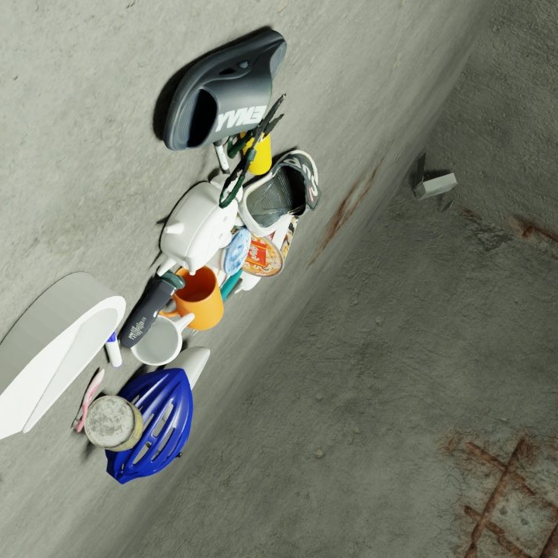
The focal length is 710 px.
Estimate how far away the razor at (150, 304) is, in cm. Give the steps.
Opposite edges: (175, 274), (119, 343)
Real span parallel to the image plane ~ 13.8 cm
Span in pixels = sqrt((175 - 119)**2 + (343 - 274)**2) = 89 px
Depth = focal length * real span / span in pixels = 710 * 13.8 / 89 = 110.1 cm
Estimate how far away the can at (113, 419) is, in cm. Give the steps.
Opposite edges: (83, 422), (143, 422)
Real span parallel to the image plane ~ 10.3 cm
Span in pixels = 143 - 83 = 60 px
Depth = focal length * real span / span in pixels = 710 * 10.3 / 60 = 121.9 cm
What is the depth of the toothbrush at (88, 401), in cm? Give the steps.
Opposite edges: (101, 368), (75, 431)
Real span parallel to the image plane ~ 11.0 cm
Span in pixels = sqrt((101 - 75)**2 + (431 - 368)**2) = 68 px
Depth = focal length * real span / span in pixels = 710 * 11.0 / 68 = 114.9 cm
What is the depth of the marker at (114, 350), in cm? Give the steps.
Opposite edges: (110, 334), (119, 367)
Real span parallel to the image plane ~ 5.2 cm
Span in pixels = sqrt((119 - 110)**2 + (367 - 334)**2) = 34 px
Depth = focal length * real span / span in pixels = 710 * 5.2 / 34 = 108.6 cm
